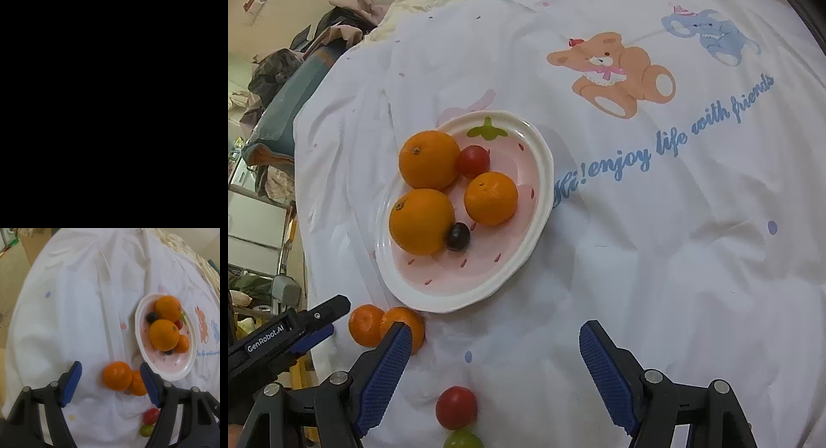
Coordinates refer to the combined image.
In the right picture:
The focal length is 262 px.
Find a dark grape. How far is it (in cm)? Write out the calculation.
Pixel: (458, 237)
Opposite edges: (454, 251), (463, 223)
Apparent span = sqrt((463 - 454)^2 + (251 - 223)^2) = 29 px
Physical span ≈ 2.6 cm
Distance from the camera = focal length * physical span / apparent span = 262 * 2.6 / 29 = 23.5 cm
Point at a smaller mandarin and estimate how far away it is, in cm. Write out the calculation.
Pixel: (491, 198)
Opposite edges: (479, 223), (504, 174)
Apparent span = sqrt((504 - 479)^2 + (223 - 174)^2) = 55 px
Physical span ≈ 4.4 cm
Distance from the camera = focal length * physical span / apparent span = 262 * 4.4 / 55 = 21.0 cm
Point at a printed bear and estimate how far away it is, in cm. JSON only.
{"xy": [615, 74], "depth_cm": 18.4}
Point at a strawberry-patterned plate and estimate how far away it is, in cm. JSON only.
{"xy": [527, 153], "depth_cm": 20.7}
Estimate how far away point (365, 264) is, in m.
0.278
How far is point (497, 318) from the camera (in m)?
0.196
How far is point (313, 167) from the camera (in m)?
0.371
